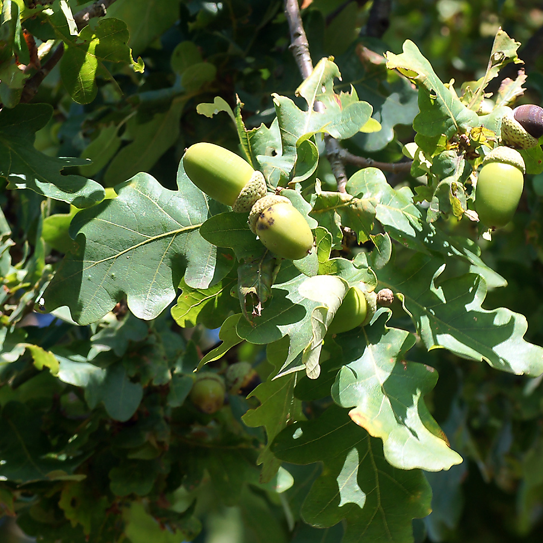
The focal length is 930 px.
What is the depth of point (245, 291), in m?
0.274
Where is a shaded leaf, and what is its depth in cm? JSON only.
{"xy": [461, 316], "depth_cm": 30.9}
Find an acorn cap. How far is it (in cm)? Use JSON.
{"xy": [505, 157], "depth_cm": 28.8}
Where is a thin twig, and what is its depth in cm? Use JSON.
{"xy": [374, 163], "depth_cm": 33.2}
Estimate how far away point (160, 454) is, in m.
0.372
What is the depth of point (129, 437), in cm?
36.4
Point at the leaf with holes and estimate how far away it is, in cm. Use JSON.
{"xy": [137, 251], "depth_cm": 30.5}
